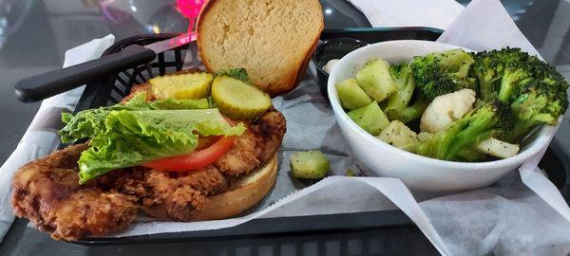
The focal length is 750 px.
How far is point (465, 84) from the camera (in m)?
0.597
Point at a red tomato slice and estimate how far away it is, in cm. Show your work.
Pixel: (194, 157)
Edge pixels: (142, 165), (233, 144)
Size in pixels = sqrt((233 - 142)^2 + (165 - 144)^2) = 93 px
True size ≈ 6.6 cm
Depth = focal length * true size / size in pixels = 750 * 6.6 / 93 = 53.2 cm
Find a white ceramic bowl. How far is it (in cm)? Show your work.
Pixel: (405, 159)
Edge pixels: (331, 74), (490, 182)
Size in pixels = sqrt((490 - 331)^2 + (182 - 74)^2) = 192 px
True size ≈ 14.3 cm
Depth = focal length * true size / size in pixels = 750 * 14.3 / 192 = 55.9 cm
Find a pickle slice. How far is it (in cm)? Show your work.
Pixel: (181, 85)
Edge pixels: (152, 87), (211, 83)
Size in pixels = sqrt((211 - 152)^2 + (87 - 83)^2) = 59 px
True size ≈ 4.8 cm
Depth = focal length * true size / size in pixels = 750 * 4.8 / 59 = 61.0 cm
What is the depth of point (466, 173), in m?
0.536
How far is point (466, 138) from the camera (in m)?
0.544
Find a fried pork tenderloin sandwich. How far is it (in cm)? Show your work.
Pixel: (157, 156)
Edge pixels: (12, 202), (284, 118)
Size in pixels = sqrt((284 - 12)^2 + (202 - 118)^2) = 285 px
True size ≈ 20.1 cm
Depth = focal length * true size / size in pixels = 750 * 20.1 / 285 = 52.9 cm
